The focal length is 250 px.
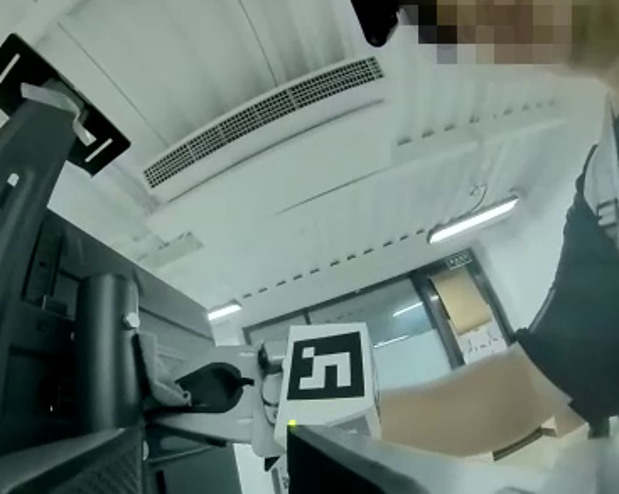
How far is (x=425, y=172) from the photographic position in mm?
2567

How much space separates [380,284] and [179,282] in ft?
9.32

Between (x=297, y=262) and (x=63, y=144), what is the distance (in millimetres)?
2994

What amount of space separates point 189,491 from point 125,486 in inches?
14.41

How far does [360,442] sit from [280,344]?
135 mm

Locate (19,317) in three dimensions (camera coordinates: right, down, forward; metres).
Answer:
(-0.184, 0.036, 0.090)

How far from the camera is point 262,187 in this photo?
1.61 metres

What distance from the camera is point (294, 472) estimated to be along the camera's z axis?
0.234 feet

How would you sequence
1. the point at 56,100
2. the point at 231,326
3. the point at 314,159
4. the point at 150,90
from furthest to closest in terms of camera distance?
1. the point at 231,326
2. the point at 314,159
3. the point at 150,90
4. the point at 56,100

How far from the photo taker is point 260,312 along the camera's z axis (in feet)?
11.91

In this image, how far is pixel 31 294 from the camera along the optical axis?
0.14 meters

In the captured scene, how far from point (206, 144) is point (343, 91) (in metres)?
0.73

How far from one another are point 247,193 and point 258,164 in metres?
0.22

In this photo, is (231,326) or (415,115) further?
(231,326)

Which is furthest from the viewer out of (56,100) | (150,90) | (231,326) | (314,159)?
(231,326)

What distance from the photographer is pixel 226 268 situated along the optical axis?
2.72 meters

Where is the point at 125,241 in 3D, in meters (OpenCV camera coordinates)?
(-1.252, -0.092, 1.483)

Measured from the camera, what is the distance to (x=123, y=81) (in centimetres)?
100.9

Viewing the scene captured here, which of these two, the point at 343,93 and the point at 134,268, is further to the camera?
the point at 343,93

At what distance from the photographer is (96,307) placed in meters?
0.13

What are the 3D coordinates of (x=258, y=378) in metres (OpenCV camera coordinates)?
(-0.037, 0.109, 0.192)

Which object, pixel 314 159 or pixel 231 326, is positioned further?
pixel 231 326

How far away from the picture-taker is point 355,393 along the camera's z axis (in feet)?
0.48
